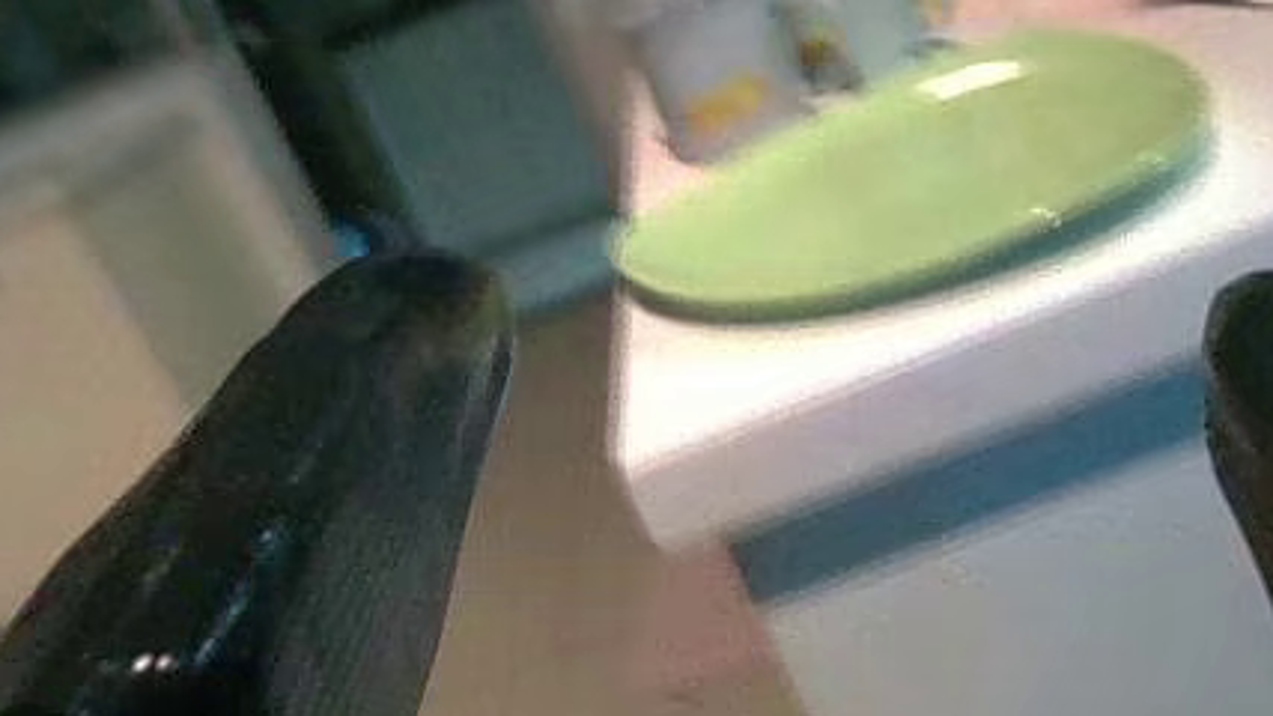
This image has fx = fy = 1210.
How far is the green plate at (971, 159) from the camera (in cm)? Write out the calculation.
Physical size ~ 22.5 cm
Edge pixels: (622, 274), (1203, 84)
Size in pixels = sqrt((1203 - 622)**2 + (274 - 84)**2) = 611 px
Depth = focal length * physical size / size in pixels = 1210 * 22.5 / 611 = 44.6 cm
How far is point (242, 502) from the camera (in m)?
0.064
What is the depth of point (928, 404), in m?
0.356
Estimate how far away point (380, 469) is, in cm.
7.3
